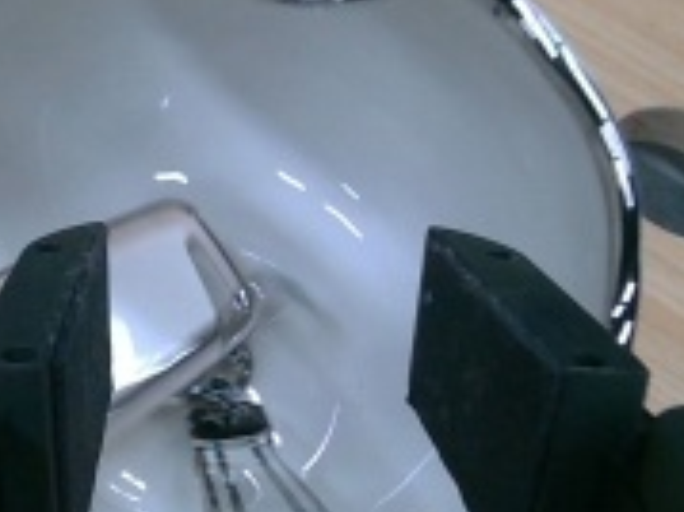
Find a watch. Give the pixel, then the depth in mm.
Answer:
(154, 299), 163 mm

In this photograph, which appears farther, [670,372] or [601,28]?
[601,28]

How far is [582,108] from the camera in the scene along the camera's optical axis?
0.132 meters

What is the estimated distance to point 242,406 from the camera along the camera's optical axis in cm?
15.3

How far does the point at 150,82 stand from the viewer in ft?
0.574

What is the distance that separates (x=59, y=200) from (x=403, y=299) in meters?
0.077

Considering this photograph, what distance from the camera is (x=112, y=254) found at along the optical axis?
0.169m

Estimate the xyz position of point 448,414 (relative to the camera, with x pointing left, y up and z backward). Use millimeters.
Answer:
(-12, -18, -99)

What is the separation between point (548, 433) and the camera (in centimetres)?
7.9

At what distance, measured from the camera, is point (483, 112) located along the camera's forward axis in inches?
5.81

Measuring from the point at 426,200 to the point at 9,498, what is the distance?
11.2 centimetres

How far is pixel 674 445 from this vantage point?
73 mm

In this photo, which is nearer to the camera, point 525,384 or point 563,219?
point 525,384

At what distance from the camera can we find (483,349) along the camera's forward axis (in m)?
0.091

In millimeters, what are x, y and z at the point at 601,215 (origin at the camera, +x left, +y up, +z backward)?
(-38, 6, -133)

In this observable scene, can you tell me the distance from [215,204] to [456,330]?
9.7cm
